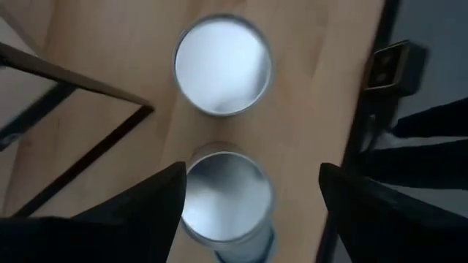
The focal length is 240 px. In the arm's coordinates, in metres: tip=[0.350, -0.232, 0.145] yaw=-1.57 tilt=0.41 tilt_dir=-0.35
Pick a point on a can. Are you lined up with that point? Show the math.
Can: pixel (227, 193)
Where the gripper would land: (240, 164)
Gap right in the image ≈ -0.008 m
Gap up in the image ≈ -0.019 m
Image right, in the arm's axes = (cos(yaw), sin(yaw)) = (cos(-1.57), sin(-1.57)) = (0.001, -1.000)
Image up, in the arm's axes = (-sin(yaw), cos(yaw)) = (1.000, 0.001)
Move = gap right × image right + gap up × image up = -0.008 × (0.001, -1.000) + (-0.019) × (1.000, 0.001) = (-0.019, 0.008) m
Goal = tip + move = (0.350, -0.232) + (-0.019, 0.008) = (0.331, -0.224) m
Length of the move = √((-0.019)² + 0.008²) = 0.021 m
Lined up (within 0.02 m)? 0.021 ≥ 0.02, so no
